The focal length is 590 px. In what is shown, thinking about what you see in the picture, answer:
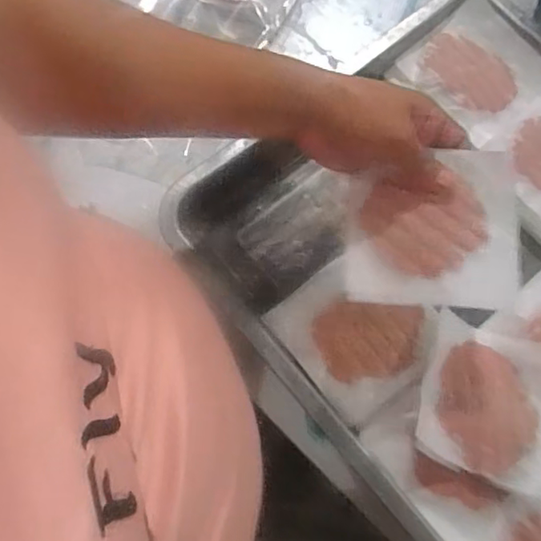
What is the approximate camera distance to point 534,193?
0.51 meters

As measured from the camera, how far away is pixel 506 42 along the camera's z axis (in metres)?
0.56

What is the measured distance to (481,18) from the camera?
559 mm

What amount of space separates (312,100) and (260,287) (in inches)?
6.83

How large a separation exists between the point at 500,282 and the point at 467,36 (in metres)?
0.28

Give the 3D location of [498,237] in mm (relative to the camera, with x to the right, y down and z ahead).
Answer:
(158, -23, 409)

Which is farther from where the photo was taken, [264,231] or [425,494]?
[264,231]

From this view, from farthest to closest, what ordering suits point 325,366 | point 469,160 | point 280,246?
point 280,246
point 325,366
point 469,160

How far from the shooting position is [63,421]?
167 millimetres

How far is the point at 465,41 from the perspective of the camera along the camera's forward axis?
560mm

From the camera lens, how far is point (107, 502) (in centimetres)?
17.4

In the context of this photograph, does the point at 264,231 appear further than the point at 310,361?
Yes

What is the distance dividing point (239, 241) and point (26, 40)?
24.2 cm

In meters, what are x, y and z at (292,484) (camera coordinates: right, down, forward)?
(0.018, 0.182, 0.507)

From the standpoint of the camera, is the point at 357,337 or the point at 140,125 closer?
the point at 140,125

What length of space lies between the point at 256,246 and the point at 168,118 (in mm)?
164

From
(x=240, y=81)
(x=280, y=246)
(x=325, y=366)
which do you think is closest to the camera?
(x=240, y=81)

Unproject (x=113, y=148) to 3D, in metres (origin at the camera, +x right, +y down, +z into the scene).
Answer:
(-0.148, -0.115, 0.562)

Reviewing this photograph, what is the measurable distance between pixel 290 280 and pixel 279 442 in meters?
0.14

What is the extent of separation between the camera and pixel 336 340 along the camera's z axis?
0.47 metres

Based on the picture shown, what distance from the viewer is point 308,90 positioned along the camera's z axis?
0.38m

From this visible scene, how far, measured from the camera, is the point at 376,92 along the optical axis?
14.85 inches

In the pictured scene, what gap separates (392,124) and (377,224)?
7.0 centimetres
